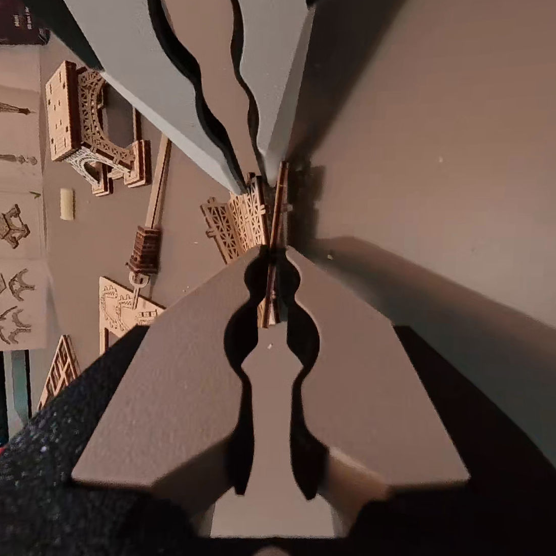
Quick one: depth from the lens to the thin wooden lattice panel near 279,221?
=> Roughly 6 in.
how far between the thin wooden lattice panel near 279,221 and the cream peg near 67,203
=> It's about 11 in.
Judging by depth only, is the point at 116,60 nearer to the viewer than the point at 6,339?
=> Yes
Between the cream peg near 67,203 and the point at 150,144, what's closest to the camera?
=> The point at 150,144 is closest.
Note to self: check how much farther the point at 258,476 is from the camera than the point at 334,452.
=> Close to 5 in.
